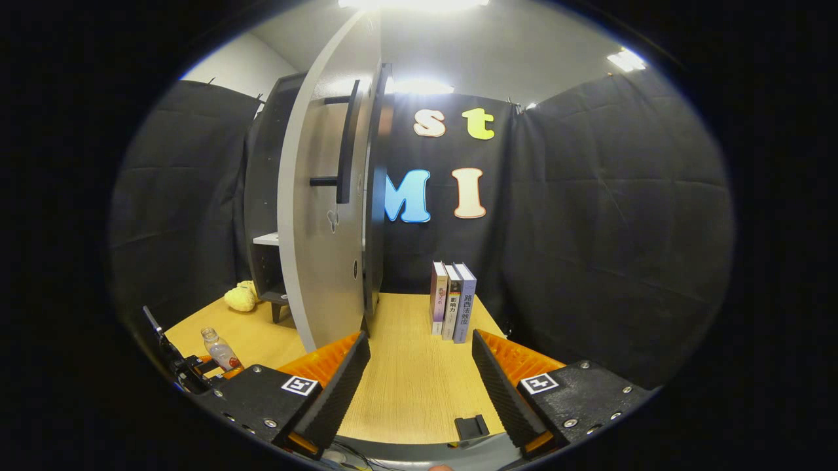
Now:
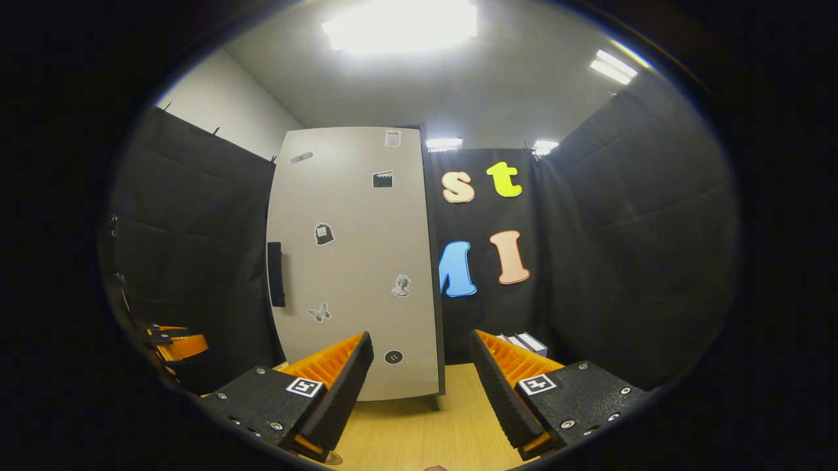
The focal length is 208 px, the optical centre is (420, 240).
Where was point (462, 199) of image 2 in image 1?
[431, 133]
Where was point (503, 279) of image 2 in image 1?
[458, 212]
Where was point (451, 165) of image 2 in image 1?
[427, 103]
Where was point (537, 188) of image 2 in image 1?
[511, 137]
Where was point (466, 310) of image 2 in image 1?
[417, 237]
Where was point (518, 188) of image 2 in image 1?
[491, 133]
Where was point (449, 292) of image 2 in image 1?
[404, 216]
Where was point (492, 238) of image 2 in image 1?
[454, 172]
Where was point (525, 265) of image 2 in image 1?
[482, 203]
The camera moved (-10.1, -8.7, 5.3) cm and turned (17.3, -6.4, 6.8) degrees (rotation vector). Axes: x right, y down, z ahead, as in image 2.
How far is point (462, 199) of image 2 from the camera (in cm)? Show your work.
Match in image 1: (431, 133)
Lens distortion: too large to triangulate
Estimated depth ≈ 106.3 cm
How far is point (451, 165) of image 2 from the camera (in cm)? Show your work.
Match in image 1: (427, 103)
Lens distortion: too large to triangulate
Estimated depth ≈ 114.3 cm
